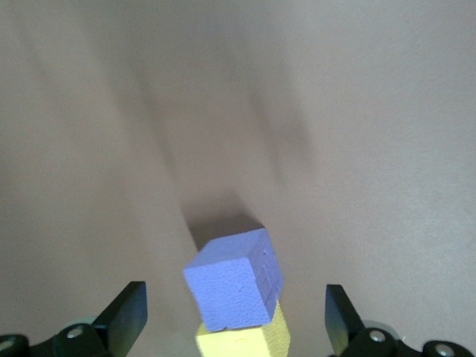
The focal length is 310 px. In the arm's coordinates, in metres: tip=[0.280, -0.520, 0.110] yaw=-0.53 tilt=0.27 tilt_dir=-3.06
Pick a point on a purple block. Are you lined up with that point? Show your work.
Purple block: pixel (234, 279)
Spot straight below the gripper: (273, 220)
Gap right in the picture ≈ -0.019 m
Gap up in the picture ≈ -0.024 m
Picture right, in the arm's axes = (cos(yaw), sin(yaw)) = (cos(-0.53), sin(-0.53)) = (0.863, -0.506)
Picture up, in the arm's axes = (-sin(yaw), cos(yaw)) = (0.506, 0.863)
Move = gap right × picture right + gap up × picture up = -0.019 × (0.863, -0.506) + (-0.024) × (0.506, 0.863) = (-0.029, -0.011) m
New position = tip + move = (0.280, -0.520) + (-0.029, -0.011) = (0.251, -0.531) m
Distance to move = √((-0.029)² + (-0.011)²) = 0.031 m
Lined up (within 0.02 m)? 0.031 ≥ 0.02, so no
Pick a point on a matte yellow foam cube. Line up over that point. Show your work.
Matte yellow foam cube: pixel (254, 348)
Spot straight below the gripper: (273, 220)
Gap right in the picture ≈ -0.006 m
Gap up in the picture ≈ -0.086 m
Picture right, in the arm's axes = (cos(yaw), sin(yaw)) = (cos(-0.53), sin(-0.53)) = (0.863, -0.506)
Picture up, in the arm's axes = (-sin(yaw), cos(yaw)) = (0.506, 0.863)
Move = gap right × picture right + gap up × picture up = -0.006 × (0.863, -0.506) + (-0.086) × (0.506, 0.863) = (-0.049, -0.071) m
New position = tip + move = (0.280, -0.520) + (-0.049, -0.071) = (0.231, -0.591) m
Distance to move = √((-0.049)² + (-0.071)²) = 0.086 m
Lined up already (within 0.02 m)? 0.086 ≥ 0.02, so no
